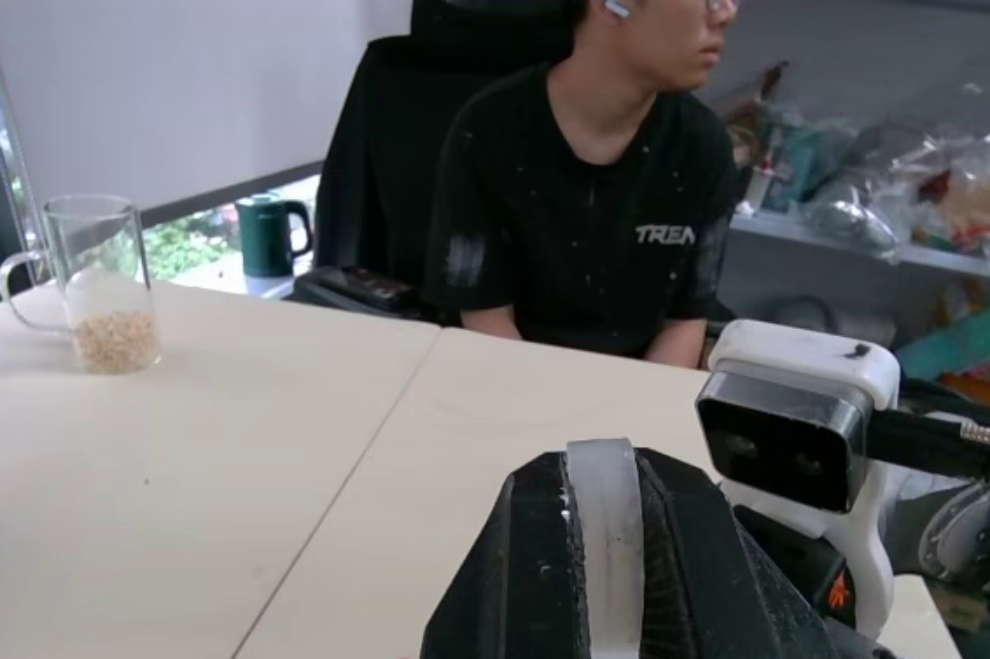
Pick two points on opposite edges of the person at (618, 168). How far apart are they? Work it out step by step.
True size ≈ 41.0 cm
Endpoints: (446, 141), (740, 188)
Size in the image = √((740 − 446)² + (188 − 141)²) = 298 px
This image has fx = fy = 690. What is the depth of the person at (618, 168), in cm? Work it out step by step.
Depth = focal length × true size ÷ size in the image = 690 × 41.0 ÷ 298 = 94.9 cm
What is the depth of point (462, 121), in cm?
89.6
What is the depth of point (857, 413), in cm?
16.5
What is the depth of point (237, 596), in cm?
35.4
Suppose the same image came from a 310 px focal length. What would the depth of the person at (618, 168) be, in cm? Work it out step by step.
Depth = focal length × true size ÷ size in the image = 310 × 41.0 ÷ 298 = 42.7 cm
